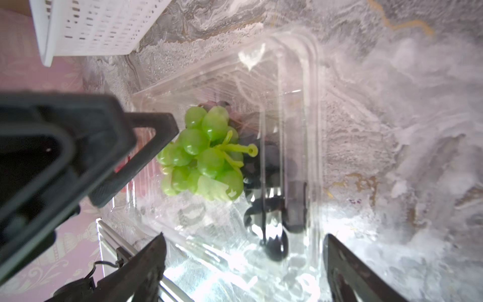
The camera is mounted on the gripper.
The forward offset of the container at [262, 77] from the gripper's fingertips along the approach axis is 10.2 centimetres.
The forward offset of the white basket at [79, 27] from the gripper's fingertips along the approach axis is 16.3 centimetres.
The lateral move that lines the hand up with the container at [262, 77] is 1.8 centimetres right.
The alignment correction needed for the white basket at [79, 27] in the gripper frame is 18.5 centimetres left and 11.6 centimetres up.
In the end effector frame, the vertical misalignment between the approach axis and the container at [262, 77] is 7.3 centimetres up.
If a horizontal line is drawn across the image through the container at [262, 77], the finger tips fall below it.
